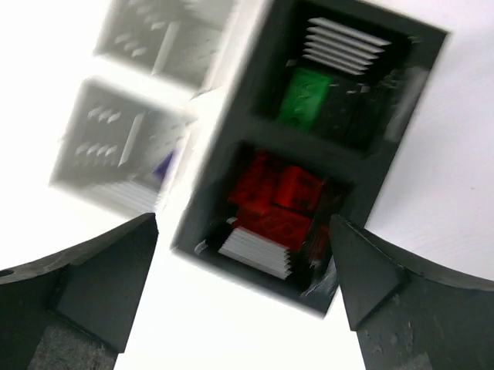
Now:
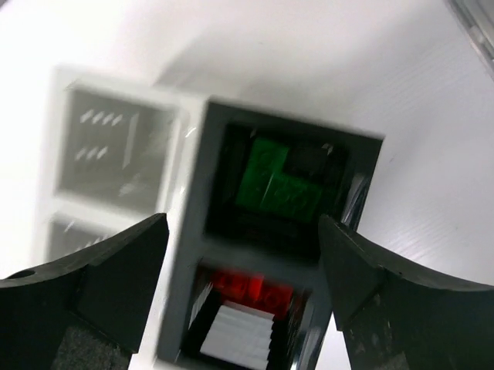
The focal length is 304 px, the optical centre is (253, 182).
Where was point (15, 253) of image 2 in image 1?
[7, 165]
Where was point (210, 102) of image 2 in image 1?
out of view
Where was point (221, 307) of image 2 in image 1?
[236, 229]
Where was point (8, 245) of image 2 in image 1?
[1, 156]
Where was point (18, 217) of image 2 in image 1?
[19, 127]
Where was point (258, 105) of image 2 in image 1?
hidden
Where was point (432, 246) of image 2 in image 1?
[447, 207]
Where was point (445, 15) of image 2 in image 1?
out of view
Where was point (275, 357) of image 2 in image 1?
[297, 271]
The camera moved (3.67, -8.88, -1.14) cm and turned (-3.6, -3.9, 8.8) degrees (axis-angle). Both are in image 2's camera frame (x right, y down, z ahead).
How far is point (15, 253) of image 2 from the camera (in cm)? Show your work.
In image 1: (7, 165)
Lens distortion: small
Without the rotation = (7, 165) rotated by (3.6, 3.9, -8.8) degrees = (38, 182)
Shift in y = 182 − 253 = -71 px
Pixels from centre = 182 − 182 = 0 px
Depth = (focal length × move down − pixels from centre × move ahead) / shift = (304 × (-8.88) − 0 × (-1.14)) / (-71) = (-2699.52 − 0) / (-71) = -2699.52 / (-71) = 38.0 cm
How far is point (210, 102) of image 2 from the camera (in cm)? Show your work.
In image 1: out of view, so can't triangulate
Depth ≈ 18.6 cm
